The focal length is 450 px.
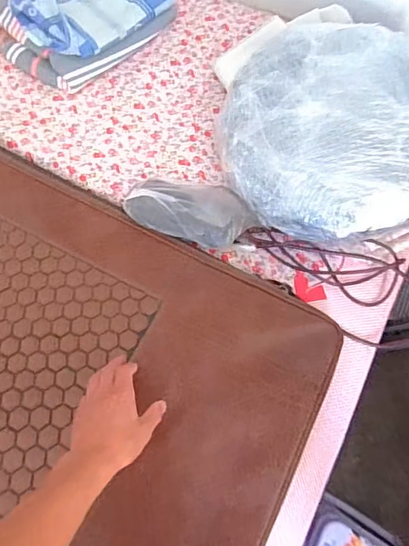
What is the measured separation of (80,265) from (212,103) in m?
0.47

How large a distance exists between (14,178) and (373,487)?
3.826 feet

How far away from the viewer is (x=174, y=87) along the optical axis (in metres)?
0.99

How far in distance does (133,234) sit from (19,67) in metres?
0.53

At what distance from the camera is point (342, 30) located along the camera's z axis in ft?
2.61

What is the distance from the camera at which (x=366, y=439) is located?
128.5cm

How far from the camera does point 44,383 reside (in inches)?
28.40

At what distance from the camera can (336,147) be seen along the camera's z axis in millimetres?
755

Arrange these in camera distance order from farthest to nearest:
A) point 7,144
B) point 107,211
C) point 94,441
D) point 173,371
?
point 7,144, point 107,211, point 173,371, point 94,441

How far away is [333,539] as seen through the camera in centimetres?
90.6

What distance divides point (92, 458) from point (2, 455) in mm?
259

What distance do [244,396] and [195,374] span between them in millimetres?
81

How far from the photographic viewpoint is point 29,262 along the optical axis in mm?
790

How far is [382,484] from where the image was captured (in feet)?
4.06

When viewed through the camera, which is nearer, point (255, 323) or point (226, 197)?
point (255, 323)

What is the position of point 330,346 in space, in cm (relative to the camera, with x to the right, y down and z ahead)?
(20.2, 11.5, 72.8)

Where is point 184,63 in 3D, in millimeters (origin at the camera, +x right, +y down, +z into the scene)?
(-47, -496, 1011)

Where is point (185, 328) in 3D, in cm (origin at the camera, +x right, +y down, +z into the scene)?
(-3.0, 8.7, 74.0)

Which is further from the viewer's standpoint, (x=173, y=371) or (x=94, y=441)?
(x=173, y=371)

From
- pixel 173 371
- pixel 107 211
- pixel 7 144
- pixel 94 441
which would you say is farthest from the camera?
pixel 7 144

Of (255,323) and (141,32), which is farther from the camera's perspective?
(141,32)

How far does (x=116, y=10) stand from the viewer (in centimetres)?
96.2

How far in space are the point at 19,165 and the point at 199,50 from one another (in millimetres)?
502
